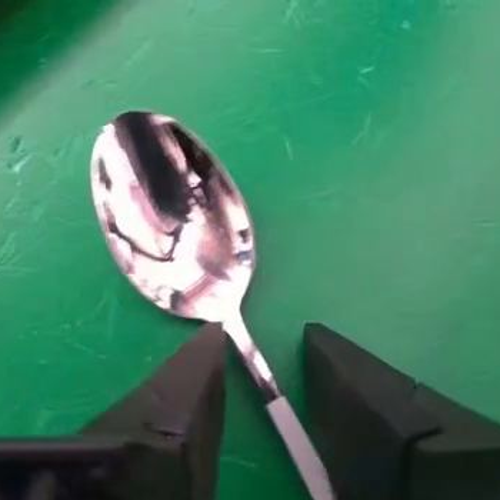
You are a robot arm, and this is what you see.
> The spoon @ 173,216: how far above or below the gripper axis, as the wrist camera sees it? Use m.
0.028 up
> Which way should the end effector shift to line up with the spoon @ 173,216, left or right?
left
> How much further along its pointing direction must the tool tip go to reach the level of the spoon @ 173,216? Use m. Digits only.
0.010
